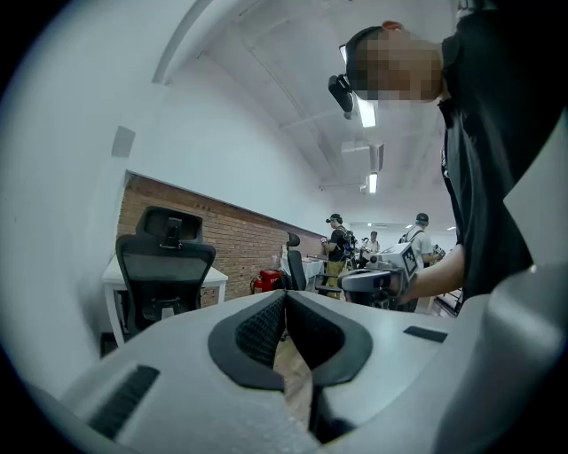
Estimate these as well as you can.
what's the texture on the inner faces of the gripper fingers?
Black, finely ridged or bumpy
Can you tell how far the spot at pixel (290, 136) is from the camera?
Approx. 2.53m
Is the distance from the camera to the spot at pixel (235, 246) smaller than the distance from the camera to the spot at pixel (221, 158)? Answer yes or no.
No
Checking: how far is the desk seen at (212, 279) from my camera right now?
Approx. 0.87m
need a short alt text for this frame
Fisheye gripper view of people in a white-walled room
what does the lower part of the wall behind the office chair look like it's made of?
It looks like brown brick.
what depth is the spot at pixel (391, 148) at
Approx. 2.36m
